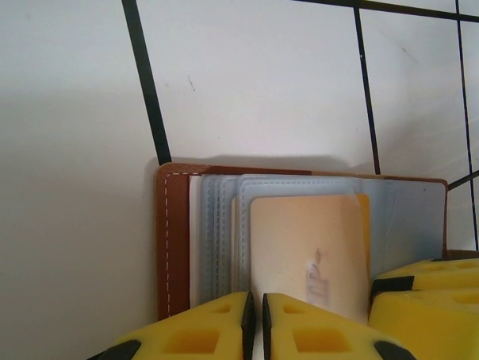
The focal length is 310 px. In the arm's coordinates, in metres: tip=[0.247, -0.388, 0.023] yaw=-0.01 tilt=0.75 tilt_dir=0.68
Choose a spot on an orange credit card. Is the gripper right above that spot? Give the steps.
Orange credit card: pixel (309, 246)
Where the gripper would land: (250, 303)
Offset right in the picture ≈ 0.023 m
Offset up in the picture ≈ 0.015 m
Picture right, in the arm's axes = (cos(yaw), sin(yaw)) = (cos(-0.01), sin(-0.01)) = (1.000, -0.010)
Picture up, in the arm's axes = (-sin(yaw), cos(yaw)) = (0.010, 1.000)
Move = offset right × picture right + offset up × picture up = 0.023 × (1.000, -0.010) + 0.015 × (0.010, 1.000) = (0.023, 0.015) m
Target = tip + move = (0.247, -0.388) + (0.023, 0.015) = (0.270, -0.373) m
Distance to move = √(0.023² + 0.015²) = 0.027 m
Lined up (within 0.02 m)? 0.027 ≥ 0.02, so no
